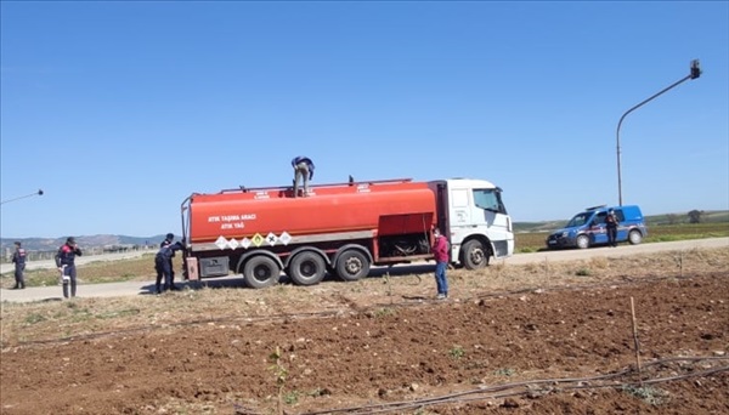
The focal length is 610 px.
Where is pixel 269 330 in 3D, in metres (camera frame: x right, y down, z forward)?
(-1.73, 2.24, 11.13)

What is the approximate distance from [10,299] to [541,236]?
46198 mm

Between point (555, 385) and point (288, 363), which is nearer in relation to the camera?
point (555, 385)

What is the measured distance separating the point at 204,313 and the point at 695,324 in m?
9.71

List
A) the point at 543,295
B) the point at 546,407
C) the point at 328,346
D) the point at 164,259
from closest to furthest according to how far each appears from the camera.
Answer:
the point at 546,407, the point at 328,346, the point at 543,295, the point at 164,259

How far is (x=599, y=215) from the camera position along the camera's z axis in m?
29.6

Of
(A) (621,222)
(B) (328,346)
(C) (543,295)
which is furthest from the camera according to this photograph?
(A) (621,222)

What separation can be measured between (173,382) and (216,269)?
10134 millimetres

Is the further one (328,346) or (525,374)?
(328,346)

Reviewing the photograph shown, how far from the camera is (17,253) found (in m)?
22.8

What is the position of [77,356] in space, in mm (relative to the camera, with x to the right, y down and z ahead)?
(-4777, 2475, 10188)

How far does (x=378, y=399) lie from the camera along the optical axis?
668cm

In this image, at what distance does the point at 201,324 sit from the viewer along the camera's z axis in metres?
12.4

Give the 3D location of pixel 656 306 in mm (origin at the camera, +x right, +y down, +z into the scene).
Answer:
(5384, 1824, 11289)

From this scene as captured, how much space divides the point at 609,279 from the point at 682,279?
1717mm

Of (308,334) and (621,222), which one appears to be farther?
(621,222)

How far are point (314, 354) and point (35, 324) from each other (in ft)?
27.1

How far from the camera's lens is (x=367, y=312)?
1236cm

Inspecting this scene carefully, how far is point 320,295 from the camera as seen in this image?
15875mm

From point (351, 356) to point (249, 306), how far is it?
6.27 meters

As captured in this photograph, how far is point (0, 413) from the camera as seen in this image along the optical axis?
24.1 feet

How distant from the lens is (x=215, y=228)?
58.7 ft

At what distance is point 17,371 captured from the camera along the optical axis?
9.45 meters
